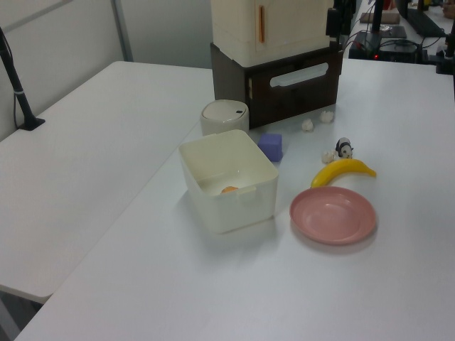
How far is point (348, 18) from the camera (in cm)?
106.2
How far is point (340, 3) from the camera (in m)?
0.965
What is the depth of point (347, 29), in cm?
107.9
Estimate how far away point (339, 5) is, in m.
0.969
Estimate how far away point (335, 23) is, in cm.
96.4
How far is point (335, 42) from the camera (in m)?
1.008
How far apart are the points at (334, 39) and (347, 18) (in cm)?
10.2
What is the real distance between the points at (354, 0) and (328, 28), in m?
0.133
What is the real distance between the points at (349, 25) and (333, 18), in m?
0.128
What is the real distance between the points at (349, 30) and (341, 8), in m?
0.118
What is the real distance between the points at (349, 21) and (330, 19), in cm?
12.0
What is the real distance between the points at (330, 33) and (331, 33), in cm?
0.3
